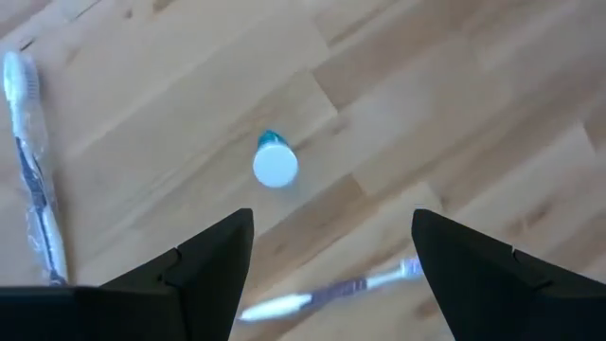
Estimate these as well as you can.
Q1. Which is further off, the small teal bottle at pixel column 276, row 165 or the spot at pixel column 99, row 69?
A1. the spot at pixel column 99, row 69

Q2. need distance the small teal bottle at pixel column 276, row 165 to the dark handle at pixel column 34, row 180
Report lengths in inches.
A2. about 7.6 inches

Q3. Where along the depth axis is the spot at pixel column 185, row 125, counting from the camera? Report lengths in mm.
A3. about 231 millimetres

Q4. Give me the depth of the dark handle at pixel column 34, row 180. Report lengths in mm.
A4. about 220 millimetres

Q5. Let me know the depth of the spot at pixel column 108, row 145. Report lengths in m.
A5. about 0.227 metres

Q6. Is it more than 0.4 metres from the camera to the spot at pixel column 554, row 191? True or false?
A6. false

